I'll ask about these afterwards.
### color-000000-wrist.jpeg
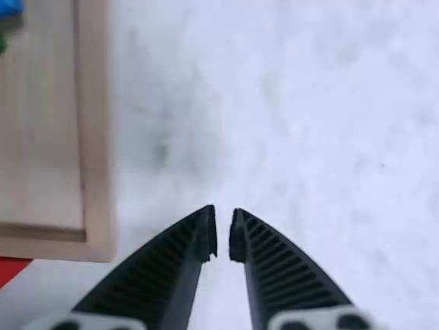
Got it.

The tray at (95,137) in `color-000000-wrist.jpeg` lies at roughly 5 inches from the camera.
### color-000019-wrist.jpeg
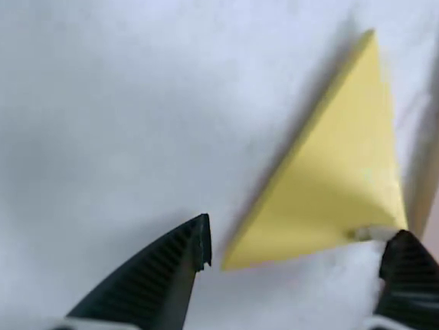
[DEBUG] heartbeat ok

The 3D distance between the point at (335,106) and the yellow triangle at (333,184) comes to 1 inch.
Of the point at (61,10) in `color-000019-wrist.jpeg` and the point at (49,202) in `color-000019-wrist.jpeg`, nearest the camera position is the point at (61,10) in `color-000019-wrist.jpeg`.
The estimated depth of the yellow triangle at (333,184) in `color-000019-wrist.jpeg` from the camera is 5 inches.
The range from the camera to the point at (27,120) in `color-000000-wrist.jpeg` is 5 inches.
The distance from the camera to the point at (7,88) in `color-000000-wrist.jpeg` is 5 inches.
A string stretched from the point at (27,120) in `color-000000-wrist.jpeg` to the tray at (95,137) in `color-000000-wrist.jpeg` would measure 1 inch.
